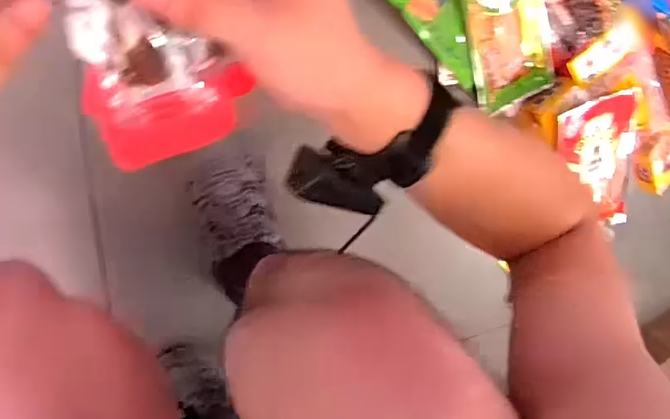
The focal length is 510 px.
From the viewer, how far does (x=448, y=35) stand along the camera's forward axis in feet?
2.185

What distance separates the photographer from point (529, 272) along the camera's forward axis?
1.184ft

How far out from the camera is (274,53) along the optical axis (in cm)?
23.4

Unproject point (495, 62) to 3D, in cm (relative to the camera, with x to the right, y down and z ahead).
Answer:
(24.3, -20.3, 70.8)

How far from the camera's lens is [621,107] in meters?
0.734

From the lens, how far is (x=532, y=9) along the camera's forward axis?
688 millimetres

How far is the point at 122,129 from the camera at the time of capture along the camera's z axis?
245mm

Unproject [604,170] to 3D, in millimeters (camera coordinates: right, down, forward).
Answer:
(457, -41, 780)

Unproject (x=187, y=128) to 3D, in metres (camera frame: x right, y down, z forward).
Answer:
(-0.077, -0.042, 0.258)

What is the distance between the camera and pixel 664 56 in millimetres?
786

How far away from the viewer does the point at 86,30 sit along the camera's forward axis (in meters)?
0.214

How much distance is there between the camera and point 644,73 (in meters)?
0.739
